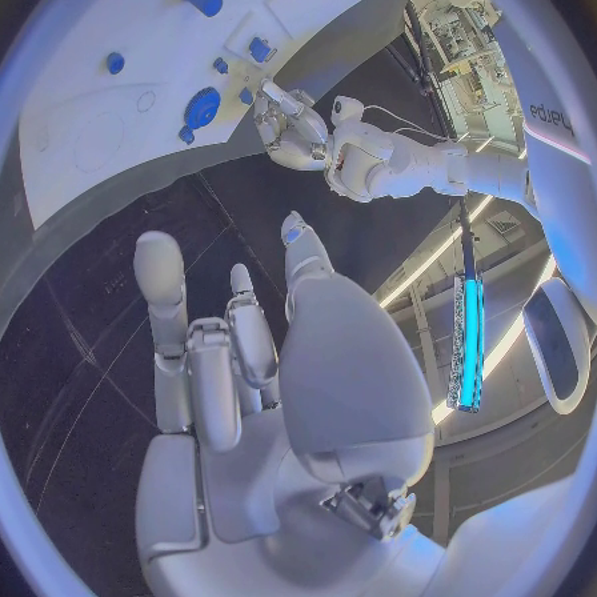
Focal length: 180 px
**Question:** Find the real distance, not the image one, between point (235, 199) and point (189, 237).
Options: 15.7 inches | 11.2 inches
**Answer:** 11.2 inches

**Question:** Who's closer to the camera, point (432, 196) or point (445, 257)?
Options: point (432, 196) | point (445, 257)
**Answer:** point (432, 196)

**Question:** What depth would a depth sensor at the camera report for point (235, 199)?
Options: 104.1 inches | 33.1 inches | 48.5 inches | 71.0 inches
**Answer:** 33.1 inches

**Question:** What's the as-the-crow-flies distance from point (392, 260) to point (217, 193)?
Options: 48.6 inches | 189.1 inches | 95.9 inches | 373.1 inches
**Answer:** 48.6 inches

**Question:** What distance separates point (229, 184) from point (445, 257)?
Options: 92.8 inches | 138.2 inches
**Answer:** 138.2 inches

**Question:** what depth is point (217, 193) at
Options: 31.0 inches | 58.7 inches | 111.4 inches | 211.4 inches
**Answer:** 31.0 inches

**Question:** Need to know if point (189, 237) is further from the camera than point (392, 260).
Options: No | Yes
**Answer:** No

